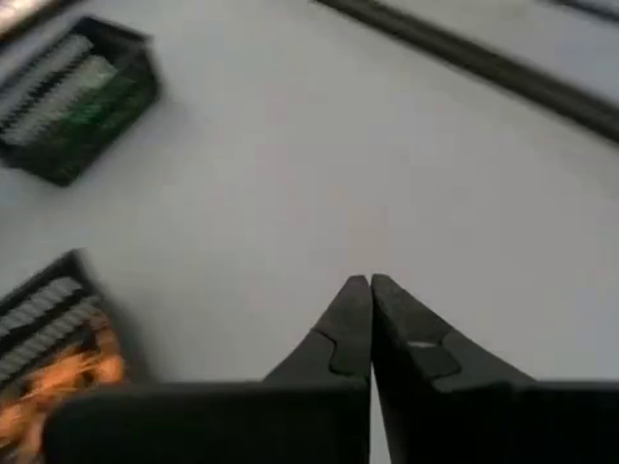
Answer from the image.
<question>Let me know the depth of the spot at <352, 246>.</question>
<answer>It's 26.6 centimetres away.</answer>
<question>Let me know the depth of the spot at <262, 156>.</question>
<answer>It's 32.6 centimetres away.</answer>
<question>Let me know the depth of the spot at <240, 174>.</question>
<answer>It's 32.4 centimetres away.</answer>
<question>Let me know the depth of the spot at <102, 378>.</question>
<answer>It's 26.0 centimetres away.</answer>
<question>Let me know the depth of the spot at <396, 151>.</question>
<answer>It's 29.4 centimetres away.</answer>
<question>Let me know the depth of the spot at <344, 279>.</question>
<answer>It's 25.7 centimetres away.</answer>
